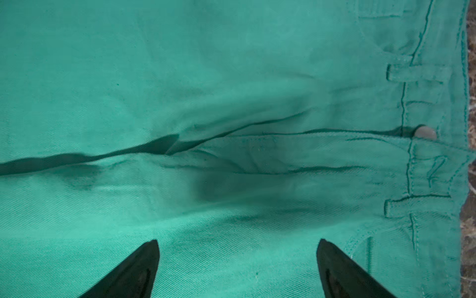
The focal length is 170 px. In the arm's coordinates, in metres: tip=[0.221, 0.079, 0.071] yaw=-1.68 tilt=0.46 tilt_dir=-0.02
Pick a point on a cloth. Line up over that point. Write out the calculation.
Cloth: pixel (210, 126)
Going straight down, the gripper lands at: (238, 212)
Gap right in the image ≈ -0.027 m
Gap up in the image ≈ 0.071 m
Image right, in the arm's axes = (cos(yaw), sin(yaw)) = (cos(-1.68), sin(-1.68)) = (-0.109, -0.994)
Image up, in the arm's axes = (-sin(yaw), cos(yaw)) = (0.994, -0.109)
Move = gap right · image right + gap up · image up = -0.027 · (-0.109, -0.994) + 0.071 · (0.994, -0.109) = (0.074, 0.019) m
New position = tip + move = (0.221, 0.079) + (0.074, 0.019) = (0.295, 0.098) m
Distance to move = √(0.074² + 0.019²) = 0.076 m
Lined up before the move (within 0.02 m)? 0.076 ≥ 0.02, so no
